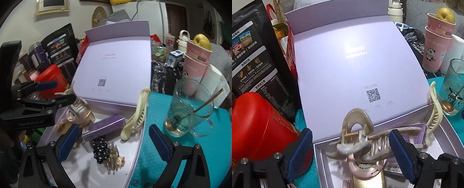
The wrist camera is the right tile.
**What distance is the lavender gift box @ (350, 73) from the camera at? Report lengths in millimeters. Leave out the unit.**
201

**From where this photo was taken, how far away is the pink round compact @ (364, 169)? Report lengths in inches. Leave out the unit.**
5

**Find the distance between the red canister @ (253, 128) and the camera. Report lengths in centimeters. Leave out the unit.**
10

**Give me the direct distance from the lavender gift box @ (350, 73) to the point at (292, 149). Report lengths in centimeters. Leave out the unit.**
15

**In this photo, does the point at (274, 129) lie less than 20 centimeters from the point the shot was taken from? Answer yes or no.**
yes

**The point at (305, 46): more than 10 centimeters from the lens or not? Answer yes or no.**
yes

